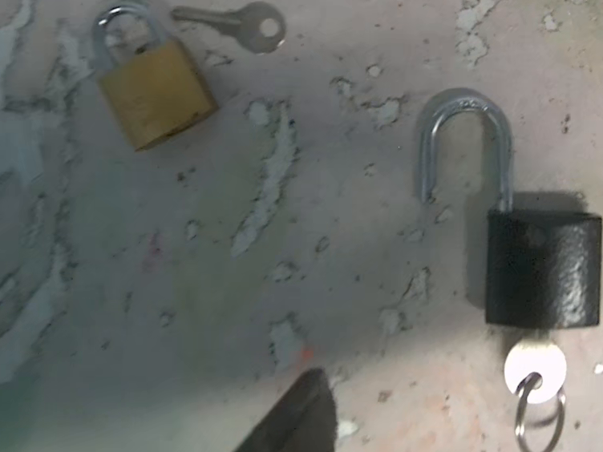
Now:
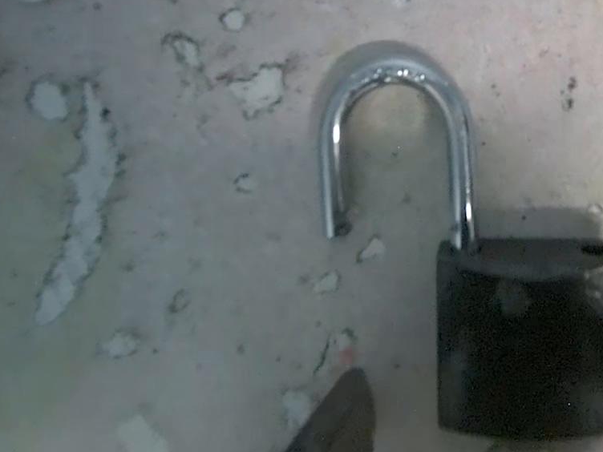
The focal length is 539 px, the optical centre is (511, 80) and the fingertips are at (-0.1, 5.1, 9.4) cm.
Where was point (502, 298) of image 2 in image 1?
[529, 236]
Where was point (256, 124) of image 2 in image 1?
[381, 133]
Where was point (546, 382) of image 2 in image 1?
[554, 291]
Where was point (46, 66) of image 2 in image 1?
[260, 92]
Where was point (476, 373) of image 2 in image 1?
[511, 284]
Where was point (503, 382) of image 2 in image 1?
[527, 290]
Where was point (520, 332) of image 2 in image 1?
[538, 259]
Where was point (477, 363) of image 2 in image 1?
[512, 278]
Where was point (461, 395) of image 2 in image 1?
[501, 300]
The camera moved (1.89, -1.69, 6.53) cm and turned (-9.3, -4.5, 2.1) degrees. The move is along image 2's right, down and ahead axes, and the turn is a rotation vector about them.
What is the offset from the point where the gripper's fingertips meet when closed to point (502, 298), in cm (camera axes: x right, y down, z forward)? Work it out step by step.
Same point in image 1: (529, 236)
Lens distortion: small
With the camera's turn undone = (529, 236) rotated by (9.3, 4.5, -2.1) degrees = (574, 144)
Shift in y = 144 - 298 = -154 px
Pixels from centre = 144 - 80 = 64 px
Depth = (focal length × move down - pixels from centre × move ahead) / shift = (539 × (-1.69) - 64 × 6.53) / (-154) = (-910.91 - 417.92) / (-154) = -1328.83 / (-154) = 8.6 cm
Right of the camera ≈ -0.1 cm
Down from the camera ≈ 3.2 cm
From the fingertips = (right, down, depth) - fingertips = (-0.1, 3.2, 8.6) - (-0.1, 5.1, 9.4) = (0.0, -1.9, -0.8) cm
Would the fingertips close on that exact spot? no
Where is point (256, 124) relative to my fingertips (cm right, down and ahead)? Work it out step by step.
Same point in image 1: (381, 133)
Lens distortion: small
With the camera's turn undone = (381, 133) rotated by (9.3, 4.5, -2.1) degrees = (426, 49)
Shift in x = 426 - 256 = 170 px
Pixels from centre = 426 - 511 = -85 px
Depth = (focal length × move right - pixels from centre × move ahead) / shift = (539 × 1.89 - (-85) × 6.53) / 170 = (1018.71 - (-555.05)) / 170 = 1573.76 / 170 = 9.3 cm
Right of the camera = (x - centre x) × depth / focal length = (256 - 511) × 9.3 / 539 = -4.4 cm
Down from the camera = (y - centre y) × depth / focal length = (124 - 80) × 9.3 / 539 = 0.8 cm
From the fingertips = (right, down, depth) - fingertips = (-4.4, 0.8, 9.3) - (-0.1, 5.1, 9.4) = (-4.3, -4.3, -0.1) cm
Would the fingertips close on that exact spot? no
